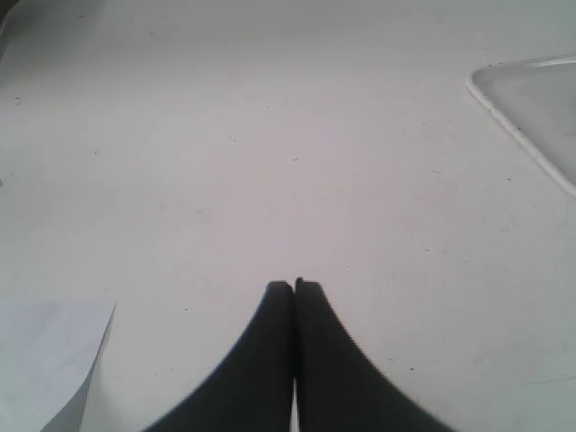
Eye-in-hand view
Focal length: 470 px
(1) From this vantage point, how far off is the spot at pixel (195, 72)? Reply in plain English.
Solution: The estimated depth of the spot at pixel (195, 72) from the camera is 460 millimetres.
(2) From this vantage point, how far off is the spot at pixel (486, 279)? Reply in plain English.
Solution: The estimated depth of the spot at pixel (486, 279) from the camera is 283 millimetres.
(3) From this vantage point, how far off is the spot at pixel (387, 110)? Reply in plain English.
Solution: The estimated depth of the spot at pixel (387, 110) from the camera is 410 millimetres.
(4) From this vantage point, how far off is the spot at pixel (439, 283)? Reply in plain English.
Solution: The estimated depth of the spot at pixel (439, 283) from the camera is 281 millimetres.
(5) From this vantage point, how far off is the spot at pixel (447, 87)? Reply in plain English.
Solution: The estimated depth of the spot at pixel (447, 87) from the camera is 435 millimetres.
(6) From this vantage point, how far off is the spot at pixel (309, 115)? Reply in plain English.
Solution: The estimated depth of the spot at pixel (309, 115) from the camera is 406 millimetres.
